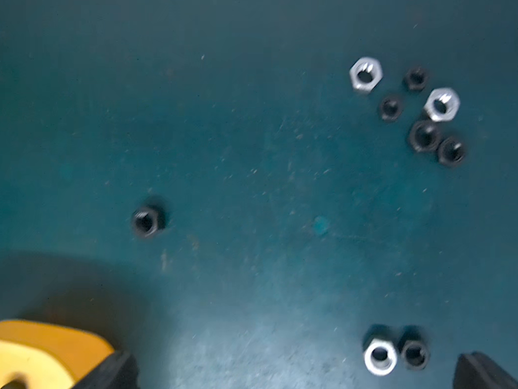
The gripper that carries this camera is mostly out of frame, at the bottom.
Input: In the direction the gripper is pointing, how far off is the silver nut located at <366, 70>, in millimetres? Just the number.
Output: 236
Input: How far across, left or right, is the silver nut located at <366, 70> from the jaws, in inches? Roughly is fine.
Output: 3 right
